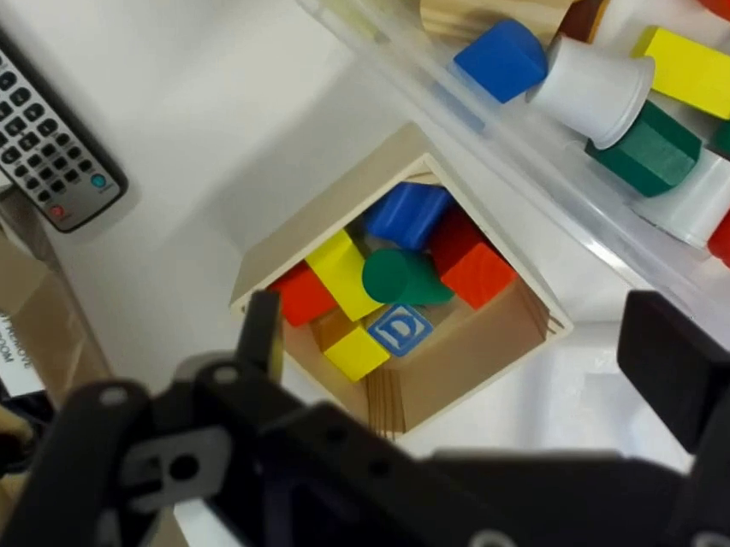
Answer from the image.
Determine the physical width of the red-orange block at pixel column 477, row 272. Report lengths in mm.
29 millimeters.

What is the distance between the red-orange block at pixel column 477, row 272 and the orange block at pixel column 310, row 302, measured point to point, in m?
0.092 meters.

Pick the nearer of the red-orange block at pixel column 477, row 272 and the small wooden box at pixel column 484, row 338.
The red-orange block.

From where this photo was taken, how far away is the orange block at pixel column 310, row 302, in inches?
13.4 inches.

